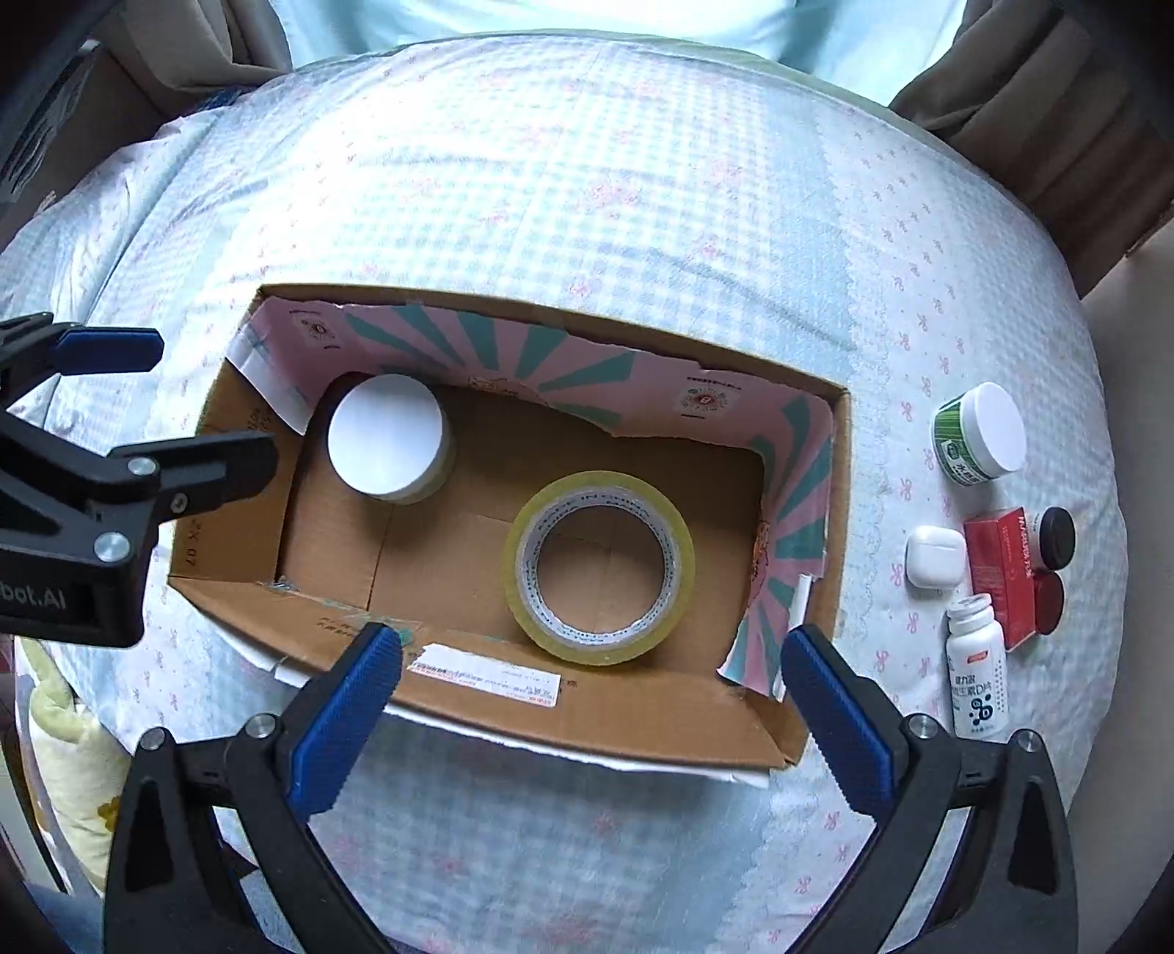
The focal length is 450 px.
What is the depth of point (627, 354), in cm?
18.3
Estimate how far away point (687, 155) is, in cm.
30.3
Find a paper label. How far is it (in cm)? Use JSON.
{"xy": [523, 684], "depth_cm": 18.6}
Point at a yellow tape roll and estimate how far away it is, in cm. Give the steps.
Pixel: (593, 488)
Endpoints: (598, 470), (598, 665)
Size in pixels = 665 - 470 = 195 px
Actual size ≈ 9.6 cm
Depth = focal length * actual size / size in pixels = 450 * 9.6 / 195 = 22.2 cm
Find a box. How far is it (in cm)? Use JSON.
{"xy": [295, 564], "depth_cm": 25.1}
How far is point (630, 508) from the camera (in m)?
0.237
